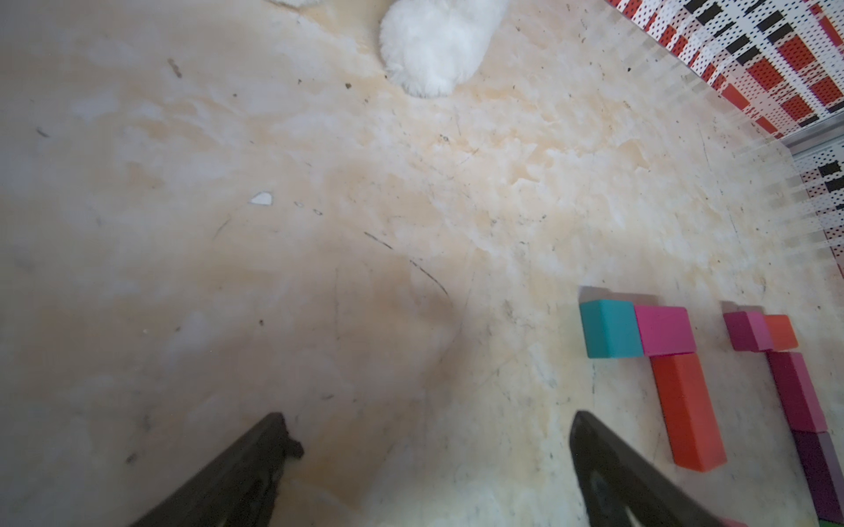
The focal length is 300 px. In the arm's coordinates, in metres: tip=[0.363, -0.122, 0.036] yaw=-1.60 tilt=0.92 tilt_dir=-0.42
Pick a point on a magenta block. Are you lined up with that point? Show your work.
Magenta block: pixel (663, 323)
Where the gripper would land, going straight down: (397, 419)
Gap right in the picture ~ 0.172 m
Gap up in the picture ~ 0.044 m
Picture right, in the arm's axes = (cos(yaw), sin(yaw)) = (cos(-1.60), sin(-1.60)) = (-0.029, -1.000)
Picture up, in the arm's axes = (-sin(yaw), cos(yaw)) = (1.000, -0.029)
Move = gap right * picture right + gap up * picture up = 0.172 * (-0.029, -1.000) + 0.044 * (1.000, -0.029) = (0.039, -0.173) m
Target = tip + move = (0.363, -0.122) + (0.039, -0.173) = (0.402, -0.295) m
Length of the move = sqrt(0.039**2 + (-0.173)**2) = 0.177 m
Lined up (within 0.02 m)? 0.177 >= 0.02, so no
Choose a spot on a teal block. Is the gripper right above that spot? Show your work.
Teal block: pixel (611, 328)
Where the gripper would land, going straight down: (397, 419)
Gap right in the picture ~ 0.118 m
Gap up in the picture ~ 0.037 m
Picture right, in the arm's axes = (cos(yaw), sin(yaw)) = (cos(-1.60), sin(-1.60)) = (-0.029, -1.000)
Picture up, in the arm's axes = (-sin(yaw), cos(yaw)) = (1.000, -0.029)
Move = gap right * picture right + gap up * picture up = 0.118 * (-0.029, -1.000) + 0.037 * (1.000, -0.029) = (0.034, -0.119) m
Target = tip + move = (0.363, -0.122) + (0.034, -0.119) = (0.397, -0.241) m
Length of the move = sqrt(0.034**2 + (-0.119)**2) = 0.124 m
Lined up (within 0.02 m)? 0.124 >= 0.02, so no
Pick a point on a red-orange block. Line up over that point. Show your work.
Red-orange block: pixel (696, 442)
Where the gripper would land, going straight down: (397, 419)
Gap right in the picture ~ 0.180 m
Gap up in the picture ~ -0.020 m
Picture right, in the arm's axes = (cos(yaw), sin(yaw)) = (cos(-1.60), sin(-1.60)) = (-0.029, -1.000)
Picture up, in the arm's axes = (-sin(yaw), cos(yaw)) = (1.000, -0.029)
Move = gap right * picture right + gap up * picture up = 0.180 * (-0.029, -1.000) + (-0.020) * (1.000, -0.029) = (-0.025, -0.179) m
Target = tip + move = (0.363, -0.122) + (-0.025, -0.179) = (0.338, -0.301) m
Length of the move = sqrt((-0.025)**2 + (-0.179)**2) = 0.181 m
Lined up to begin with (within 0.02 m)? 0.181 >= 0.02, so no
